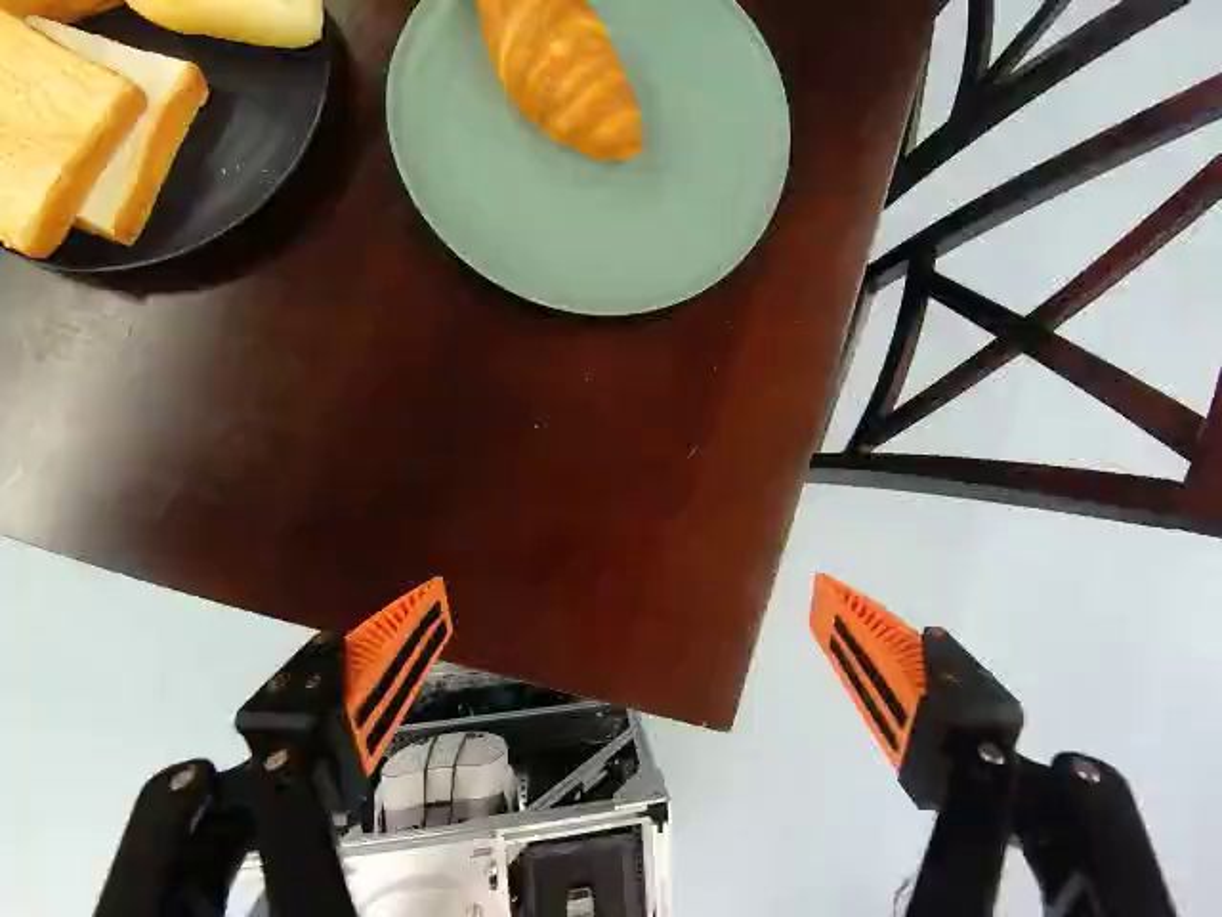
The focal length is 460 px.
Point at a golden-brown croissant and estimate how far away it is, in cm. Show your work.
Location: (568, 79)
Opposite edges: (508, 97), (618, 53)
Span in the image = √((618 − 508)² + (97 − 53)²) = 118 px
True span ≈ 7.2 cm
Depth = focal length × true span ÷ span in the image = 460 × 7.2 ÷ 118 = 28.1 cm
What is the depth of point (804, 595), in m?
1.070
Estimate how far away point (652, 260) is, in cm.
30.4
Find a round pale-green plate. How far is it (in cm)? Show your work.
Location: (697, 182)
Opposite edges: (394, 157), (787, 157)
Span in the image = 787 − 394 = 393 px
True span ≈ 25.6 cm
Depth = focal length × true span ÷ span in the image = 460 × 25.6 ÷ 393 = 30.0 cm
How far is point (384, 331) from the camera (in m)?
0.289
